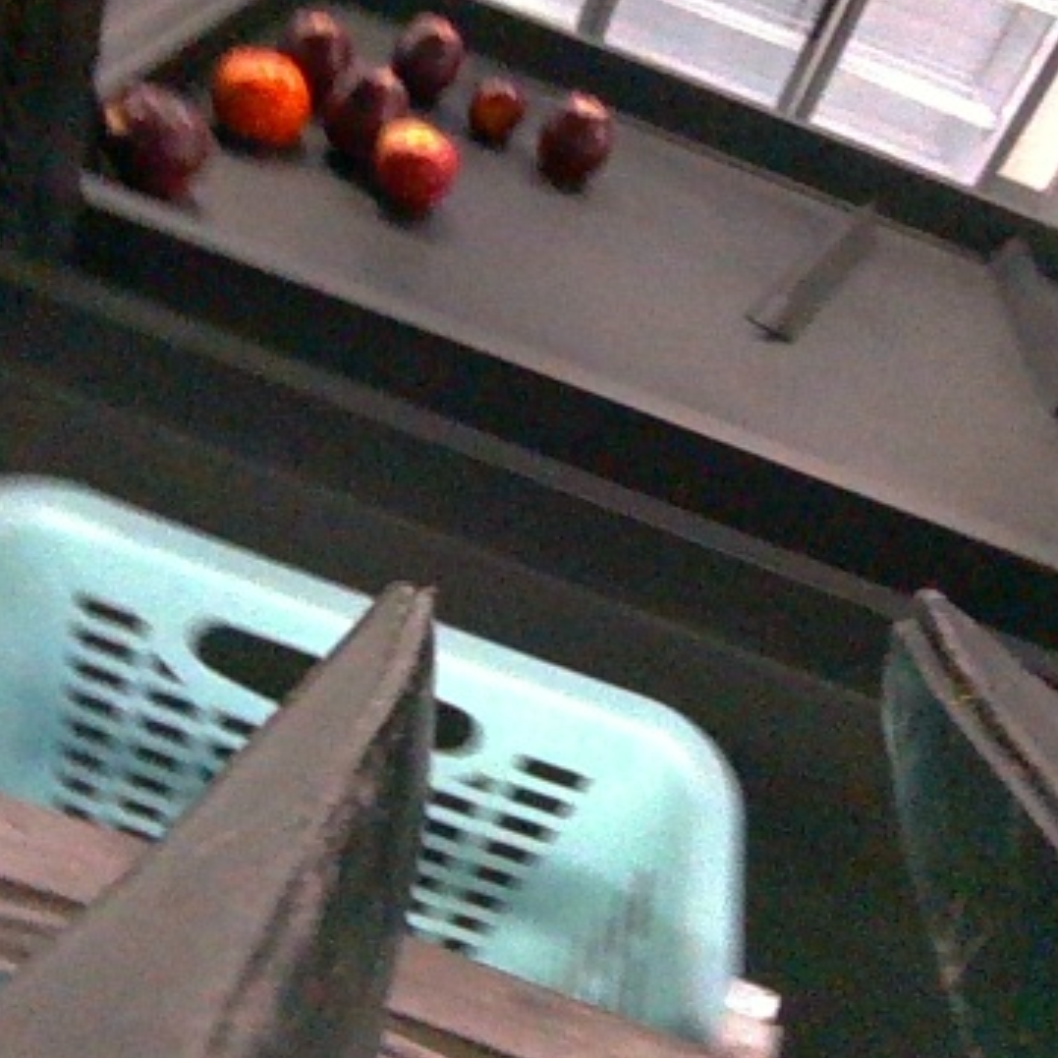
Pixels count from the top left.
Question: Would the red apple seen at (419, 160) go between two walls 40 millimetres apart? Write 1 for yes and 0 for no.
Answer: 0

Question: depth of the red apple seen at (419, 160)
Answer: About 1067 millimetres

